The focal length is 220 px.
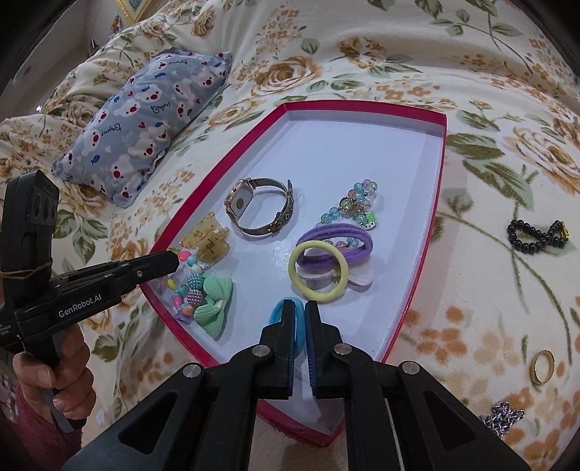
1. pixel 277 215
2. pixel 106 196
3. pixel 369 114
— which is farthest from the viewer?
pixel 106 196

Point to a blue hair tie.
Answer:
(299, 334)

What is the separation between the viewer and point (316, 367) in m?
0.074

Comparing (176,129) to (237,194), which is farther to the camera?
(176,129)

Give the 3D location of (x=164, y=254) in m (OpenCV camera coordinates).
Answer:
(-0.108, 0.005, 0.162)

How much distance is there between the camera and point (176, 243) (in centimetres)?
20.8

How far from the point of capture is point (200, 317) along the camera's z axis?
0.145m

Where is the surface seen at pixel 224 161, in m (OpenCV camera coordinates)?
(-0.079, -0.097, 0.228)

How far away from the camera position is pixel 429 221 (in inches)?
5.27

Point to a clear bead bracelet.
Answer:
(353, 207)

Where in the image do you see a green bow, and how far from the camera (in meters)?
(214, 301), 0.153 meters

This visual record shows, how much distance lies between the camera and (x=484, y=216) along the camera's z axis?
0.128 m

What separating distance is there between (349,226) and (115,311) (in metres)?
0.385

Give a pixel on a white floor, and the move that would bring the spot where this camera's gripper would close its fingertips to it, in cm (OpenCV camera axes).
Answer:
[363, 152], offset (6.7, -13.1, 6.9)

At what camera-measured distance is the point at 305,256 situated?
14.0 cm

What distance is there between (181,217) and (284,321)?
6.61 inches

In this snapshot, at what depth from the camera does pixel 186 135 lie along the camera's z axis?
50.1 centimetres

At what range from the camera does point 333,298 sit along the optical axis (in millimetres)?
137

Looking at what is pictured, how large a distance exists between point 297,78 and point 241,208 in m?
0.397

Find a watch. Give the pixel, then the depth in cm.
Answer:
(259, 207), 20.4 cm

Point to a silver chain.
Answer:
[502, 420]

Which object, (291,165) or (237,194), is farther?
(291,165)

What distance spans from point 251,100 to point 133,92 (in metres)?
0.341
